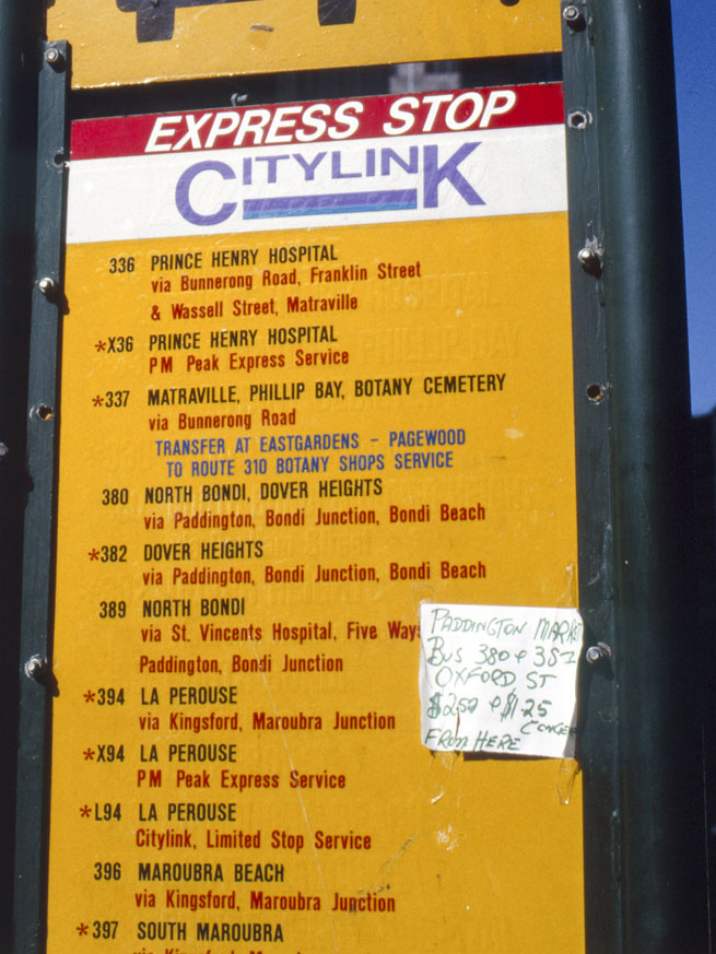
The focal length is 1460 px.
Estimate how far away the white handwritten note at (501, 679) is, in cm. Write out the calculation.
Opposite edges: (419, 679), (577, 679)
Real size ≈ 23.3 cm
Size in pixels = 577 - 419 = 158 px
Depth = focal length · real size / size in pixels = 1460 · 23.3 / 158 = 215.3 cm
